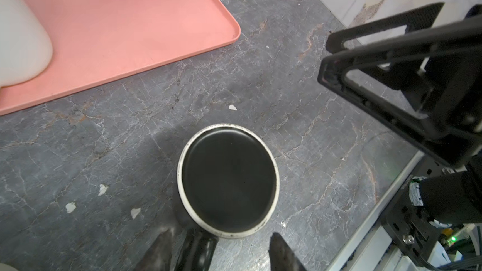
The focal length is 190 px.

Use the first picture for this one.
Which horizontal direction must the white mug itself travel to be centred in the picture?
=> right
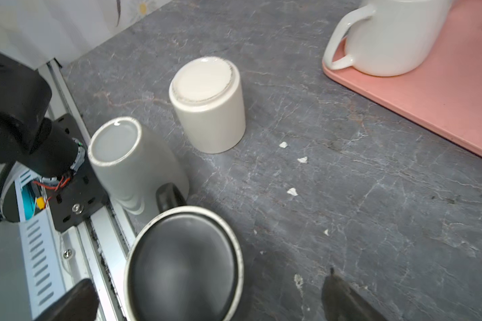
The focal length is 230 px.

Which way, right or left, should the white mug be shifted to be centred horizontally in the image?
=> left
